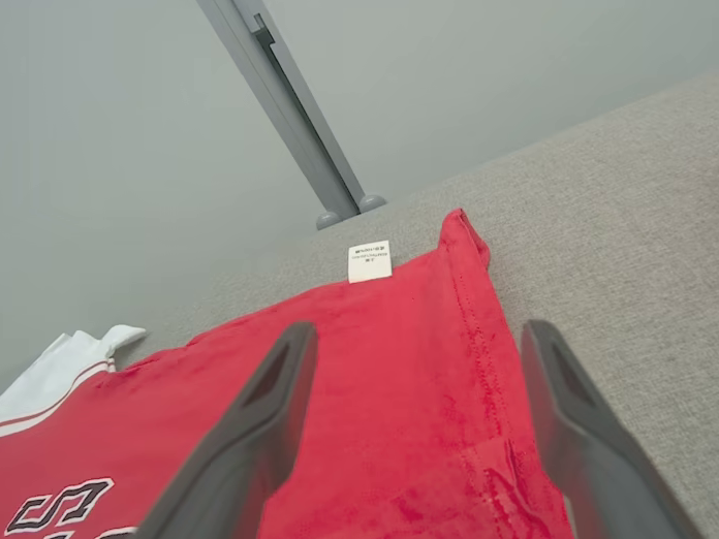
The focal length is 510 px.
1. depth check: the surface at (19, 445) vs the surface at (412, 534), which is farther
I think the surface at (19, 445).
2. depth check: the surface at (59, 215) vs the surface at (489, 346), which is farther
I think the surface at (59, 215).
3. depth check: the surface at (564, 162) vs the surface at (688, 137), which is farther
I think the surface at (564, 162).
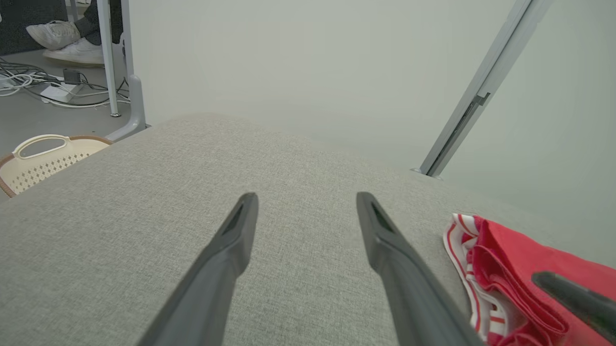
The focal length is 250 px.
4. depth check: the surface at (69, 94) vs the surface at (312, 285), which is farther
I think the surface at (69, 94).
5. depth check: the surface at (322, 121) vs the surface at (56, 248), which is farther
I think the surface at (322, 121).
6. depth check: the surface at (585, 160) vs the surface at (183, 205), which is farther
I think the surface at (585, 160).
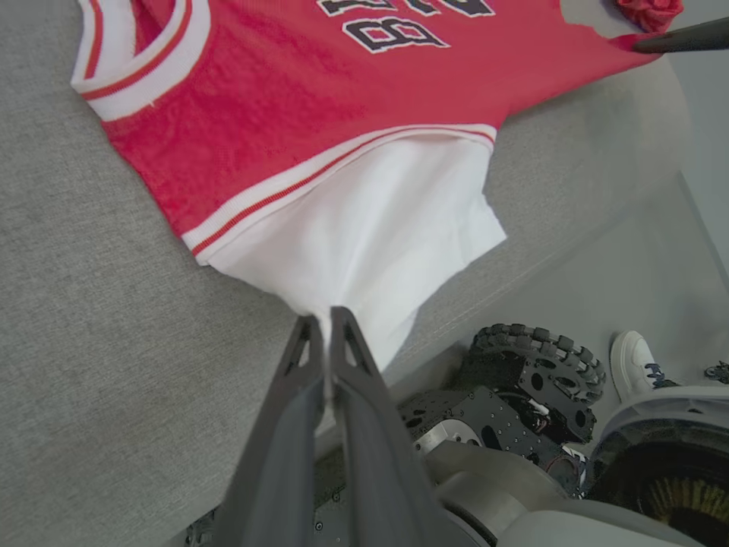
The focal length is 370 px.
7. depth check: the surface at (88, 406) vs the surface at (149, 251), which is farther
I think the surface at (149, 251).
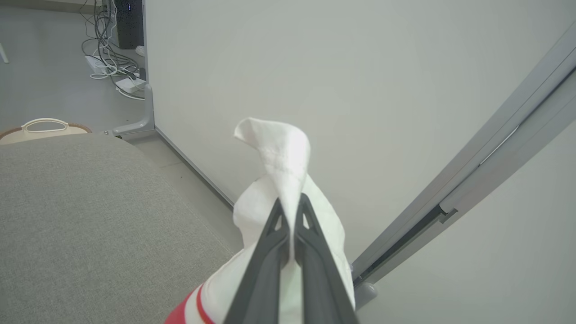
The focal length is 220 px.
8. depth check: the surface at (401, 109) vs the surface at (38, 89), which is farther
I think the surface at (38, 89).
